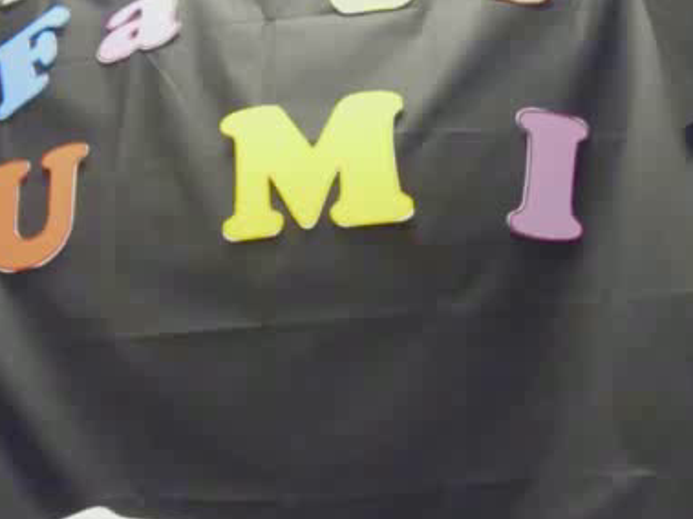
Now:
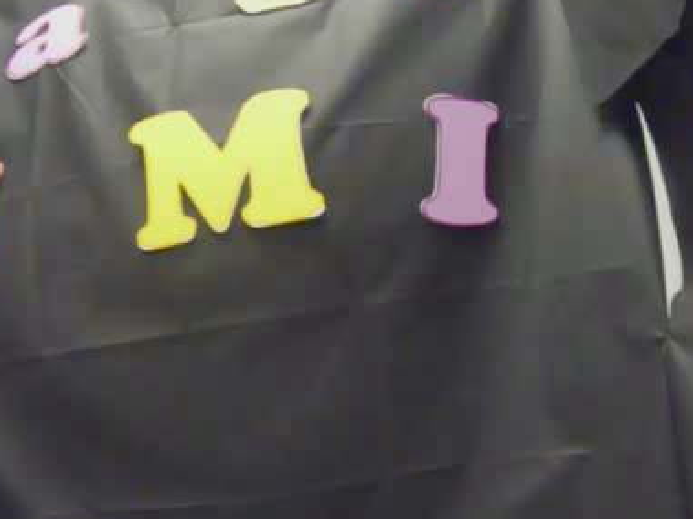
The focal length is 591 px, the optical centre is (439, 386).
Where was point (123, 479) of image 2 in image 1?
[184, 468]
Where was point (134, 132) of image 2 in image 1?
[225, 123]
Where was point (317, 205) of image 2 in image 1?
[405, 209]
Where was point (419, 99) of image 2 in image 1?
[511, 111]
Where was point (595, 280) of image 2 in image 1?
[675, 303]
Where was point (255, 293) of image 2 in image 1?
[337, 292]
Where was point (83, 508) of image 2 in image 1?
[139, 495]
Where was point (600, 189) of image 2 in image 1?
[685, 211]
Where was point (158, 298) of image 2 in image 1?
[238, 290]
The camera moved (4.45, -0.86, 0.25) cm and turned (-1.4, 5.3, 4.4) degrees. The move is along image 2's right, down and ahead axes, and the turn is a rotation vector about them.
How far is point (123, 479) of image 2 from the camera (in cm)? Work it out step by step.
Same point in image 1: (184, 468)
Lens distortion: too large to triangulate
Depth ≈ 118.2 cm
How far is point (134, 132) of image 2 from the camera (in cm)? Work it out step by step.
Same point in image 1: (225, 123)
Lens distortion: too large to triangulate
Depth ≈ 106.4 cm
